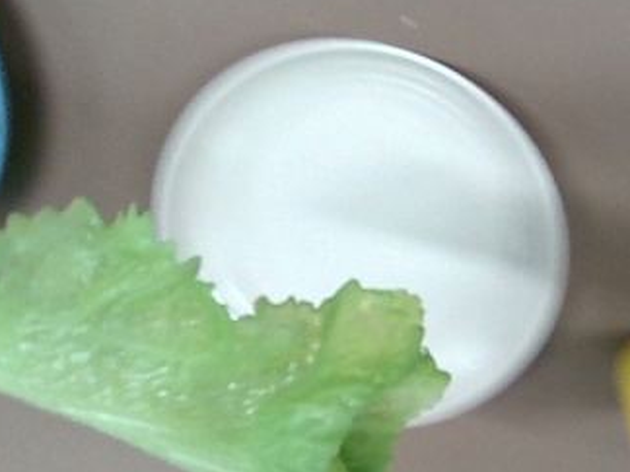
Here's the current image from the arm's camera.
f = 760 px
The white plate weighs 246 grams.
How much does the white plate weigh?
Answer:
The white plate weighs 246 grams.
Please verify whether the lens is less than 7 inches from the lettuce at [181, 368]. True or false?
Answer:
true
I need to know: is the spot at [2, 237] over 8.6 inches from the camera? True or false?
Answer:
false
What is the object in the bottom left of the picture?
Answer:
It is a green lettuce leaf.
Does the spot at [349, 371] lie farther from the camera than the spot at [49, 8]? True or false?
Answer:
false
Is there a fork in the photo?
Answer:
No, there isn't.
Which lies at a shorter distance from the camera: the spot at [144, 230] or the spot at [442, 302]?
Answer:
The spot at [144, 230] is in front.
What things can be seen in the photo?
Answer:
There is a leaf of lettuce, a white plate, part of something blue and part of something yellow on a brownish-grey surface.
